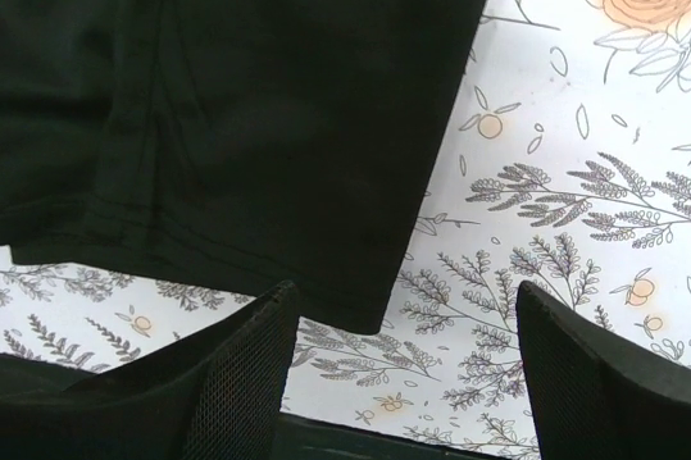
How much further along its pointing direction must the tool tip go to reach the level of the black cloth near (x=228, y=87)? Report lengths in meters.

About 0.076 m.

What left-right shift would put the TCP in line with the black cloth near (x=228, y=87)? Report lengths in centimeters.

Left 6.6 cm.

